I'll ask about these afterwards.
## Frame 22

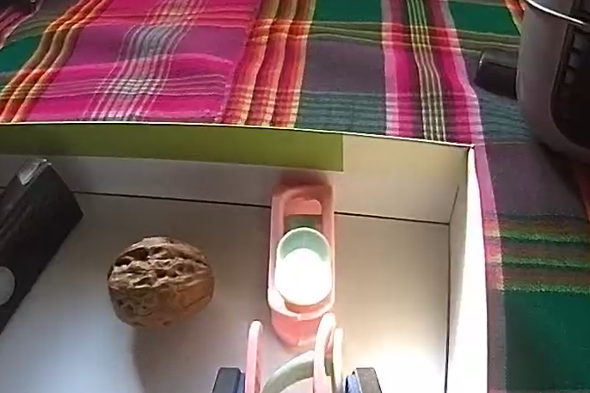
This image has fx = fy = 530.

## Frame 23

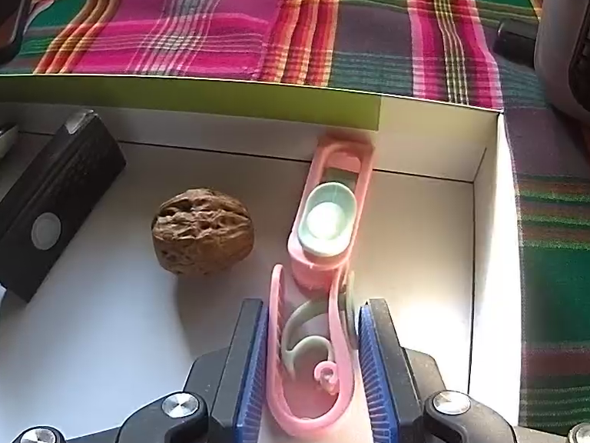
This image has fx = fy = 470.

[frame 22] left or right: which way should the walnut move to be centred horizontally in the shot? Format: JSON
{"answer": "right"}
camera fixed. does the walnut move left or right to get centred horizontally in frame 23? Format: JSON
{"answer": "right"}
